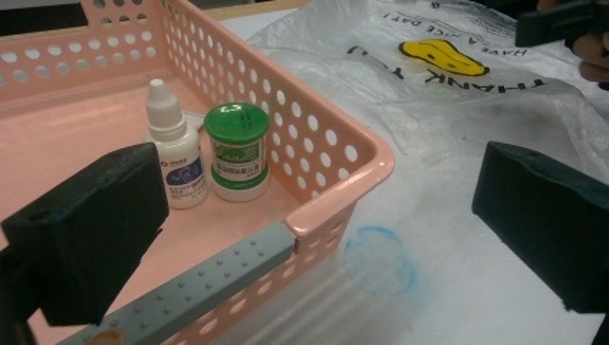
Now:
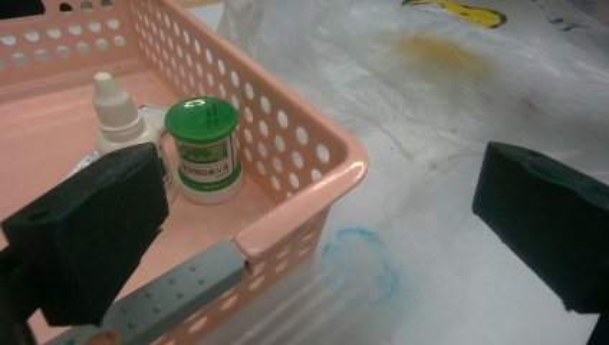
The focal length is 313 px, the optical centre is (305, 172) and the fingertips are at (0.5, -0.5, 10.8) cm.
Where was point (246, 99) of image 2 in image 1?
[277, 105]
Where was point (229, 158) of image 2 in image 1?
[259, 159]
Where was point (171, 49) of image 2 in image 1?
[202, 59]
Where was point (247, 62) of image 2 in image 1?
[279, 71]
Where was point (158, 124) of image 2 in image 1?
[195, 127]
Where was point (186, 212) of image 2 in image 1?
[216, 208]
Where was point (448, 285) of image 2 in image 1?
[463, 279]
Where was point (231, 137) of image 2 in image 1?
[263, 139]
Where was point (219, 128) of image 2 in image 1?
[253, 131]
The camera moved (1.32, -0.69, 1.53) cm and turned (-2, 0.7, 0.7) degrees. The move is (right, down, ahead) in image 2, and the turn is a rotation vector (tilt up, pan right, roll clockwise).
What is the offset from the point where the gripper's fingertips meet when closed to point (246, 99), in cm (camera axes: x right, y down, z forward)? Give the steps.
Match in image 1: (277, 105)
Lens distortion: small
With the camera's turn undone = (277, 105) rotated by (2, -0.7, -0.7) degrees = (272, 94)
Parallax in x = 272 - 246 = 26 px
Pixels from centre = 272 - 305 = -33 px
Depth = (focal length · move right - pixels from centre · move ahead) / parallax = (313 · 1.32 - (-33) · 1.53) / 26 = (413.16 - (-50.49)) / 26 = 463.65 / 26 = 17.8 cm
Right of the camera = (x - centre x) · depth / focal length = (246 - 305) · 17.8 / 313 = -3.4 cm
Down from the camera = (y - centre y) · depth / focal length = (99 - 172) · 17.8 / 313 = -4.2 cm
From the fingertips = (right, down, depth) - fingertips = (-3.4, -4.2, 17.8) - (0.5, -0.5, 10.8) = (-3.9, -3.7, 7.0) cm
If I closed now, would that point be between the fingertips? no
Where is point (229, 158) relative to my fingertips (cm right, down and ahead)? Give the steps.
Match in image 1: (259, 159)
Lens distortion: small
With the camera's turn undone = (259, 159) rotated by (2, -0.7, -0.7) degrees = (255, 149)
Parallax in x = 255 - 229 = 26 px
Pixels from centre = 255 - 305 = -50 px
Depth = (focal length · move right - pixels from centre · move ahead) / parallax = (313 · 1.32 - (-50) · 1.53) / 26 = (413.16 - (-76.5)) / 26 = 489.66 / 26 = 18.8 cm
Right of the camera = (x - centre x) · depth / focal length = (229 - 305) · 18.8 / 313 = -4.6 cm
Down from the camera = (y - centre y) · depth / focal length = (158 - 172) · 18.8 / 313 = -0.8 cm
From the fingertips = (right, down, depth) - fingertips = (-4.6, -0.8, 18.8) - (0.5, -0.5, 10.8) = (-5.1, -0.3, 8.0) cm
If I closed now, would that point be between the fingertips? no
